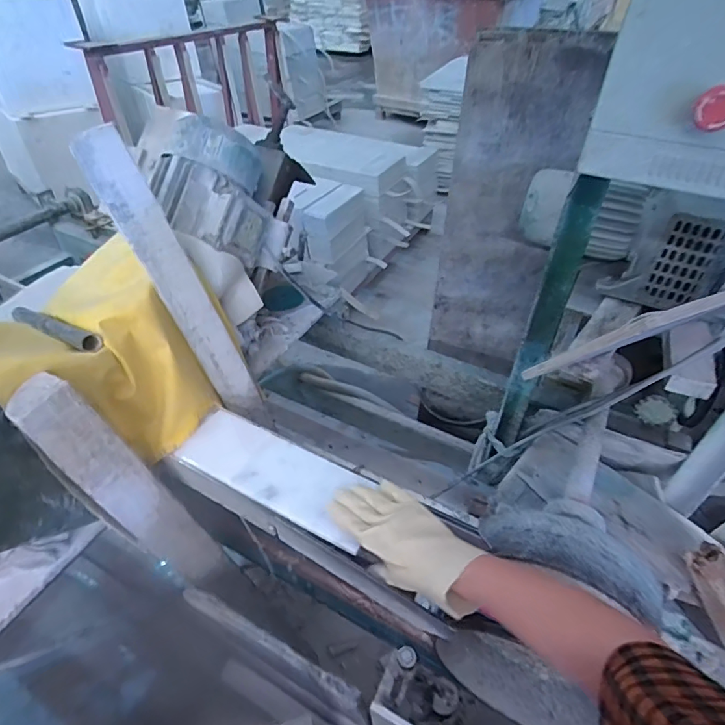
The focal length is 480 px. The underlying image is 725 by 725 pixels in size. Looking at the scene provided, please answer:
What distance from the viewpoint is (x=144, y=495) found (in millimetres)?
653

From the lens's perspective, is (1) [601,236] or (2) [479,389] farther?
(2) [479,389]

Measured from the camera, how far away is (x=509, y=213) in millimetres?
1181

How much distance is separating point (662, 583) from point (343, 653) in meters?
0.752

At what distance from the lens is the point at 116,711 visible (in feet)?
3.703

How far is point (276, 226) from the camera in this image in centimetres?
85.2

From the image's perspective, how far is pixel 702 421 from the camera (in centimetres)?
117.3

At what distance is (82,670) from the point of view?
1.193 m

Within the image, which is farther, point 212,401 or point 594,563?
point 212,401

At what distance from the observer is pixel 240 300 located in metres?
0.813

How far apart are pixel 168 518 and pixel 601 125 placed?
0.742 meters

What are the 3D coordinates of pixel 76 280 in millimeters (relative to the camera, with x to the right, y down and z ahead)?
(-456, -131, 759)

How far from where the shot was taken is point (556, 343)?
3.522ft

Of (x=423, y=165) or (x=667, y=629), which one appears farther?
(x=423, y=165)

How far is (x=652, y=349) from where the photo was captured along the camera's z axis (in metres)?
1.098

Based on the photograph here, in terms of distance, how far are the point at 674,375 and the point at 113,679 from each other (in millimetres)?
1451

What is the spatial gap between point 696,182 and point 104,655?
155.0 cm

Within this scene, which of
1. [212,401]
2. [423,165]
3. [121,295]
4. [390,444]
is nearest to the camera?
[121,295]

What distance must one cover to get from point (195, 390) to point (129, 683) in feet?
3.041

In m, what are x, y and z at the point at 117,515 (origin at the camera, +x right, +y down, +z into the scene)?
(-0.331, 0.207, 0.644)

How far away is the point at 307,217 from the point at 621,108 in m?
1.418

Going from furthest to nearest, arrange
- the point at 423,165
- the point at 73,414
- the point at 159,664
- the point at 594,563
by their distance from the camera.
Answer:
the point at 423,165, the point at 159,664, the point at 594,563, the point at 73,414

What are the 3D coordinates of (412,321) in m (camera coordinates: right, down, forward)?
(0.230, -0.191, 2.206)
